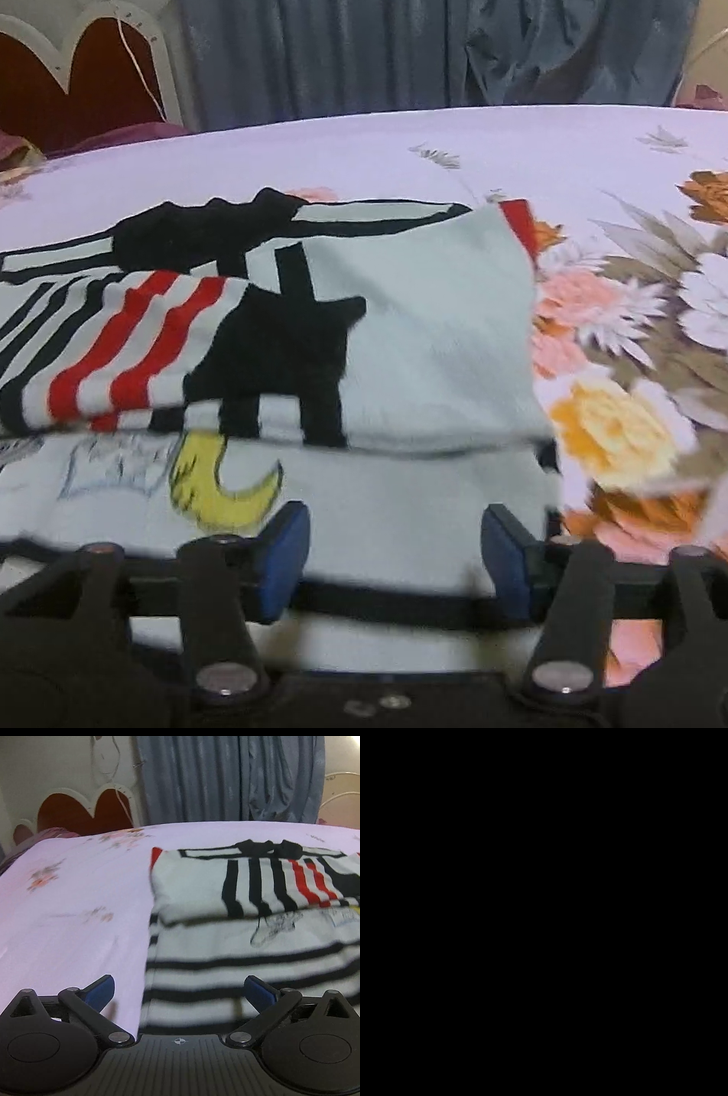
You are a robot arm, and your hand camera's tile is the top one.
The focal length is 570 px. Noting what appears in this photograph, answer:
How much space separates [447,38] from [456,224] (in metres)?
1.323

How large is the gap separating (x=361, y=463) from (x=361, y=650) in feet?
0.267

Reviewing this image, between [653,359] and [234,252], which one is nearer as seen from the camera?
[653,359]

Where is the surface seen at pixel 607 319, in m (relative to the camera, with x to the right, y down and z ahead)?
(0.134, -0.026, 0.293)

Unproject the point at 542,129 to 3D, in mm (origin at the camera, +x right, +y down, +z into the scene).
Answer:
(174, -233, 507)

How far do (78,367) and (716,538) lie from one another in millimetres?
324

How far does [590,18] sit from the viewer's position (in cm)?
115.5

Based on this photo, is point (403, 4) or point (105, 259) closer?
point (105, 259)

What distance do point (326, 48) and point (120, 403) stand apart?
1486 millimetres

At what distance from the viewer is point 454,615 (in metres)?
0.178

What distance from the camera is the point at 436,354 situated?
0.277m

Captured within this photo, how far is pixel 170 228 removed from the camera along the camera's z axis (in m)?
0.423

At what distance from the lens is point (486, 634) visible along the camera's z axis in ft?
0.562

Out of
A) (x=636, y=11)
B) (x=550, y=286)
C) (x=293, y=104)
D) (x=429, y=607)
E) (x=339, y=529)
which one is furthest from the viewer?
(x=293, y=104)

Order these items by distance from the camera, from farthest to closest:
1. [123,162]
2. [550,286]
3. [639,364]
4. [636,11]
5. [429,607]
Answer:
[636,11] > [123,162] > [550,286] > [639,364] > [429,607]

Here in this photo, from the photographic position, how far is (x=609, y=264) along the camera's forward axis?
0.332 meters

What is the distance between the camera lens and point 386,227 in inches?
15.05

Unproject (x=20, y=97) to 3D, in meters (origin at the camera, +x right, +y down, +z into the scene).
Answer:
(-1.208, -0.928, 1.553)

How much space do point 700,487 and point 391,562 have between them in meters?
0.133

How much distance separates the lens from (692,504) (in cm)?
19.9

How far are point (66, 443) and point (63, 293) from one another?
0.141 m

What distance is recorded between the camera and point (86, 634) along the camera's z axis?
0.060 metres
